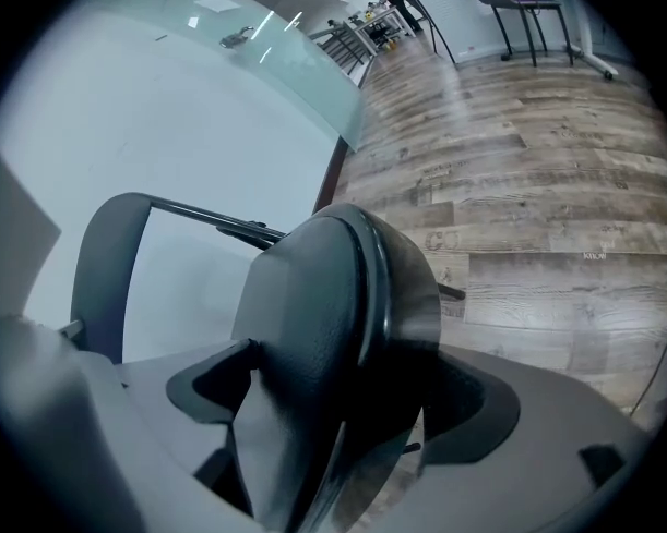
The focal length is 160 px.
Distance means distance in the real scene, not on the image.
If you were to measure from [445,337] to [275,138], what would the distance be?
1.078m

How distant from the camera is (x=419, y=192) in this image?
0.571 metres

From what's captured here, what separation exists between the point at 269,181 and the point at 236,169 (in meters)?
0.157

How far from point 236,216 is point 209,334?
18.74 inches

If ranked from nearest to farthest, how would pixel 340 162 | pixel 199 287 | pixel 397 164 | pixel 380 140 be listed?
pixel 199 287
pixel 397 164
pixel 380 140
pixel 340 162

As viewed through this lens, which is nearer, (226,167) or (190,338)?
(190,338)

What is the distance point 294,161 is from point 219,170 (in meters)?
0.389

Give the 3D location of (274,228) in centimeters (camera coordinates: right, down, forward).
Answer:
(-27.0, -17.5, 72.0)

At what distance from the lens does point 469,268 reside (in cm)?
38.9

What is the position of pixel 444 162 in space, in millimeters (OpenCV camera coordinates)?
(445, -414, 519)

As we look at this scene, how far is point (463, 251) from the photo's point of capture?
0.413 m

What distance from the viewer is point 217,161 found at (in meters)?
0.514

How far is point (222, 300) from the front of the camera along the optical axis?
56.0 cm

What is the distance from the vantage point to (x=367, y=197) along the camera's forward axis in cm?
76.6

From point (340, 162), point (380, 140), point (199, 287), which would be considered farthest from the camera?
point (340, 162)

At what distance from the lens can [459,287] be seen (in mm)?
398

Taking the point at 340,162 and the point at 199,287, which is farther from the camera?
the point at 340,162

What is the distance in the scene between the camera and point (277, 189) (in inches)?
28.37

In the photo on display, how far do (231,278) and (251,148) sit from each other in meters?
0.583

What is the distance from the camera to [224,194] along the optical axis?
1.810 ft

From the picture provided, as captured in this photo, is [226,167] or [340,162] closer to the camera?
[226,167]

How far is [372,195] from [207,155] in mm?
739

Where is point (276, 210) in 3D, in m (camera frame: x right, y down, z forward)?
(-0.265, -0.260, 0.725)
